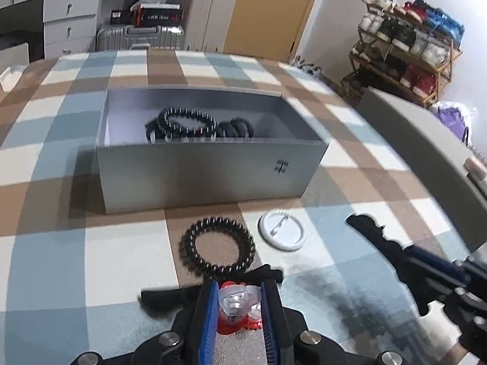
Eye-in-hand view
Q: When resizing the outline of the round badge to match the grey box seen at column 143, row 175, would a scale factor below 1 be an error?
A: yes
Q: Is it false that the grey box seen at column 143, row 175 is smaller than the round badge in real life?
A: yes
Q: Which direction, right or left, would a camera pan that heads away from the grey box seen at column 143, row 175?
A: right
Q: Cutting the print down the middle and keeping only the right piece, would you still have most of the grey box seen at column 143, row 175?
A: no
